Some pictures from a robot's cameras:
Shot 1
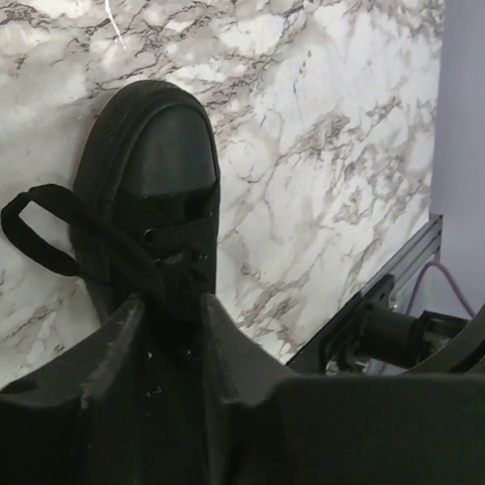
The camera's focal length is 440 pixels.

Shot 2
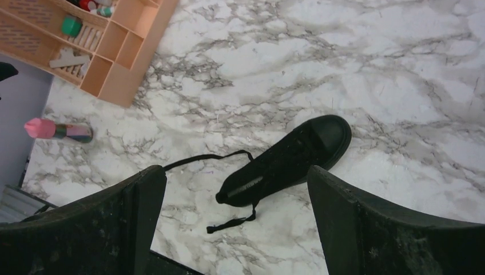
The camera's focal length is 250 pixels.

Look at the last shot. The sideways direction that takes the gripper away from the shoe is left.
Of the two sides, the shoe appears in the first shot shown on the left.
